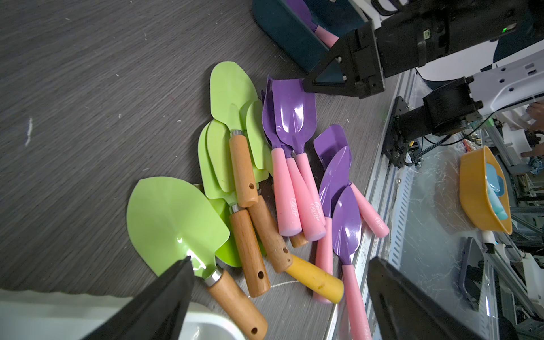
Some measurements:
[request] lateral/vertical alignment correction for the purple shovel seen at (295, 112)
A. left: 2.8 centimetres, up: 2.6 centimetres
B. right: 2.8 centimetres, up: 2.6 centimetres
C. right: 2.8 centimetres, down: 2.6 centimetres
D. left: 2.8 centimetres, down: 2.6 centimetres
[reply] B
[request] The brown handle seen at (255, 274) or the pink handle seen at (380, 229) — which is the hand nearer to?
A. the pink handle
B. the brown handle
[reply] B
[request] Quick check: fingertips to the purple shovel seen at (295, 112), along the approach axis, how far?
A. 33.8 centimetres
B. 21.4 centimetres
C. 53.4 centimetres
[reply] B
